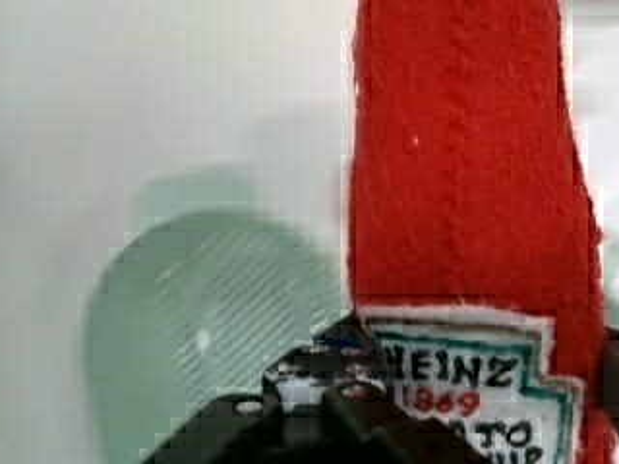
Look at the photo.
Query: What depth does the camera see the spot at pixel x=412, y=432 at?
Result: Estimated at 8.8 cm.
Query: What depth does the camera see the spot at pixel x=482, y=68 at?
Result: Estimated at 14.1 cm.
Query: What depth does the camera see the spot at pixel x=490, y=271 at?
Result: Estimated at 13.7 cm.
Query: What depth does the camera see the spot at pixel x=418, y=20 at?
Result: Estimated at 14.3 cm.
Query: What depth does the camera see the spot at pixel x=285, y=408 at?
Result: Estimated at 11.2 cm.
